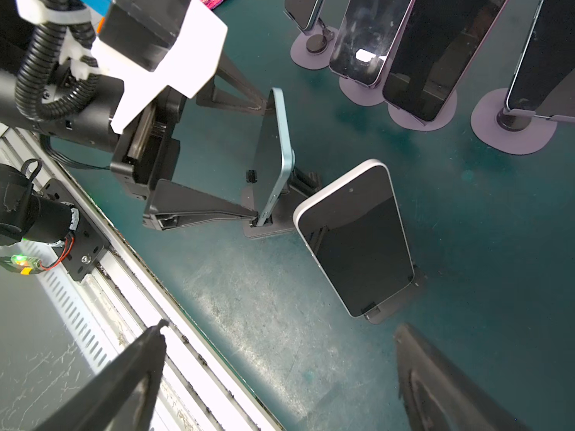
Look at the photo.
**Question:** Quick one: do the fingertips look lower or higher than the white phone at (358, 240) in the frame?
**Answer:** Lower.

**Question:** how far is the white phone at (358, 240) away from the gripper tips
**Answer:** 12.1cm.

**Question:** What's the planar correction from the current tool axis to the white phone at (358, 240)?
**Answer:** 6.1cm right / 3.3cm down.

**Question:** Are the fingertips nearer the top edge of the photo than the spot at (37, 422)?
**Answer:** Yes.

